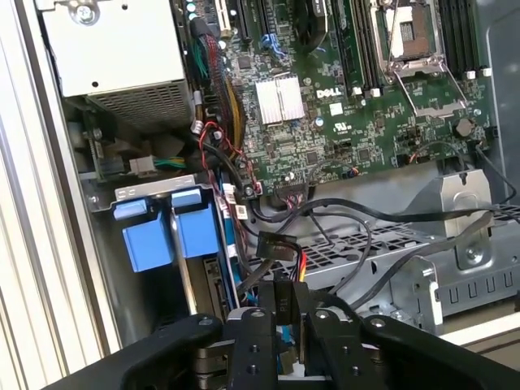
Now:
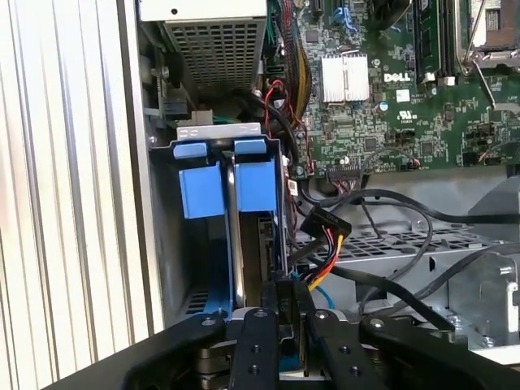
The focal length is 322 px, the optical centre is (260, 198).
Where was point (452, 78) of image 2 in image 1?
[377, 89]
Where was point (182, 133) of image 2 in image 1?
[120, 194]
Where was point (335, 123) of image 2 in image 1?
[277, 142]
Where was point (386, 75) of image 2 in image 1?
[318, 92]
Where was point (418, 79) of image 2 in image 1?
[347, 92]
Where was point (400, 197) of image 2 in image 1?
[346, 202]
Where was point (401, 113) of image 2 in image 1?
[337, 125]
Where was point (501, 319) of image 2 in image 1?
[430, 313]
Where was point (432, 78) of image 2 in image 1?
[359, 92]
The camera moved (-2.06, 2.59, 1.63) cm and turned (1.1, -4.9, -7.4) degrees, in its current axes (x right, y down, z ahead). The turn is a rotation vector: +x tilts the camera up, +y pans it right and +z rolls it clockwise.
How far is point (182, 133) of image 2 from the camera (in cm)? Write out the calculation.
In image 1: (120, 194)
Lens distortion: small
With the camera's turn undone = (120, 194) rotated by (-1.1, 4.9, 7.4) degrees = (153, 185)
Parallax in y = 185 - 133 = 52 px
Pixels from centre = 185 - 198 = -13 px
Depth = (focal length * move down - pixels from centre * move ahead) / parallax = (322 * 2.59 - (-13) * 1.63) / 52 = (833.98 - (-21.19)) / 52 = 855.17 / 52 = 16.4 cm
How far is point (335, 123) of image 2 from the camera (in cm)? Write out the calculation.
In image 1: (277, 142)
Lens distortion: small
With the camera's turn undone = (277, 142) rotated by (-1.1, 4.9, 7.4) degrees = (311, 152)
Parallax in y = 152 - 123 = 29 px
Pixels from centre = 152 - 198 = -46 px
Depth = (focal length * move down - pixels from centre * move ahead) / parallax = (322 * 2.59 - (-46) * 1.63) / 29 = (833.98 - (-74.98)) / 29 = 908.96 / 29 = 31.3 cm
